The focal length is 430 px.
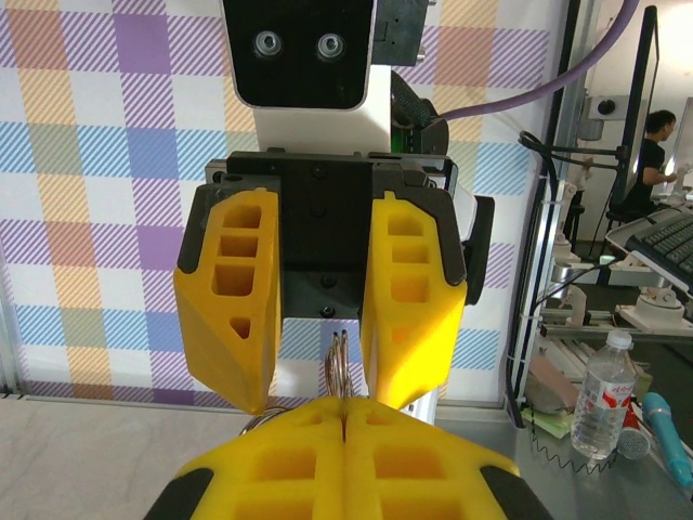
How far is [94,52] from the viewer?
2.275 feet

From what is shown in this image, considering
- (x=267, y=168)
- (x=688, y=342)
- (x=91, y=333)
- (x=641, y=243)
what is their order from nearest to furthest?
(x=267, y=168)
(x=641, y=243)
(x=91, y=333)
(x=688, y=342)

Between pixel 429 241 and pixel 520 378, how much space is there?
0.80m

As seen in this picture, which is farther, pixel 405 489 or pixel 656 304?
pixel 656 304

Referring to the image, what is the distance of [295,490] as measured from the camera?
0.196ft

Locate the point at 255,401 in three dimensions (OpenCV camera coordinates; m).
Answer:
(-0.020, 0.032, 0.097)

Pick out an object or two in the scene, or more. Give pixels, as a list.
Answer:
- water bottle [599, 394]

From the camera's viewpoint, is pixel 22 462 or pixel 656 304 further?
pixel 656 304

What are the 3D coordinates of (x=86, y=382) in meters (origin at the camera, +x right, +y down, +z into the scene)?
(-0.539, 0.257, 0.892)

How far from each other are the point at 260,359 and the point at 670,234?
2.477 feet

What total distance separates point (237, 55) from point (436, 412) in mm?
814

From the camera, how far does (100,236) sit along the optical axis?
2.615 ft

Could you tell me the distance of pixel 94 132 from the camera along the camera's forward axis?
0.74 m

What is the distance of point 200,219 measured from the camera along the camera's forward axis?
0.12m

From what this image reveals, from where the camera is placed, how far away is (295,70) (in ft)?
0.45

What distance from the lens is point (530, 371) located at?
0.89 m

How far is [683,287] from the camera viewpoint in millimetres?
549

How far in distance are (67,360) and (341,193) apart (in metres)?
0.95
